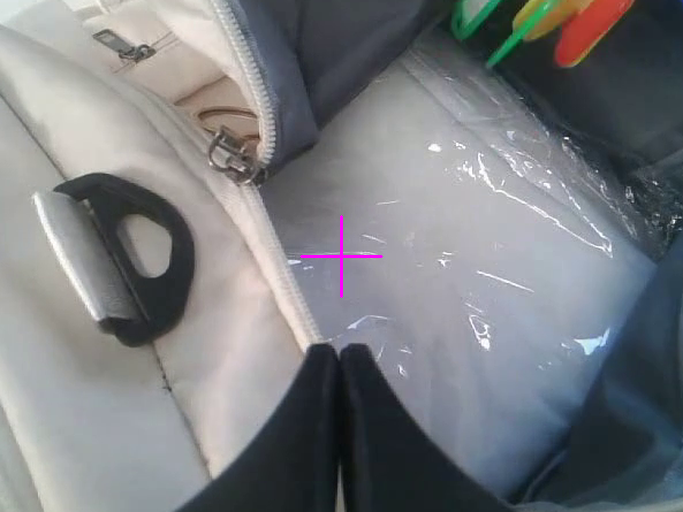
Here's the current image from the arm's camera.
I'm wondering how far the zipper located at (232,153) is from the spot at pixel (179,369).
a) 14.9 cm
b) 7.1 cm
b
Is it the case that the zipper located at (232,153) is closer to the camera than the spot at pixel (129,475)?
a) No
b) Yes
a
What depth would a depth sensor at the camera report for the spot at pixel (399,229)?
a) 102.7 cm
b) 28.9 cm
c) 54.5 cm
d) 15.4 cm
b
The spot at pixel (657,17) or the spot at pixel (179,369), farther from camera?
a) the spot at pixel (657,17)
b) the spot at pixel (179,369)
a
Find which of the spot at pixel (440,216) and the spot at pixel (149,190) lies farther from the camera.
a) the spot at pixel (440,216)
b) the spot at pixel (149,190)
a
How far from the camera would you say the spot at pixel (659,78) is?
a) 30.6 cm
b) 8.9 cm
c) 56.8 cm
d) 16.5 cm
a
